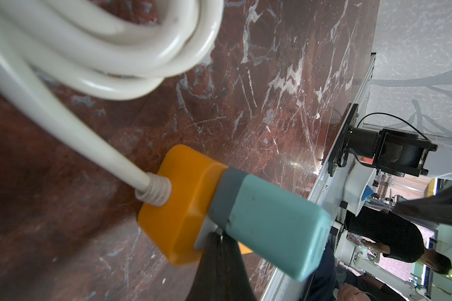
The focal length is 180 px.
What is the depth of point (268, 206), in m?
0.07
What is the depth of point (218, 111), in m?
0.12
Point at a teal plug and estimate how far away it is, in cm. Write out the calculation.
Location: (266, 217)
Endpoints: (254, 251), (284, 190)
Span in the image = sqrt((284 - 254)^2 + (251 - 190)^2) = 68 px
True span: about 2.5 cm
Depth = focal length * true span / span in the image = 180 * 2.5 / 68 = 6.6 cm
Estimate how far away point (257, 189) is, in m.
0.07
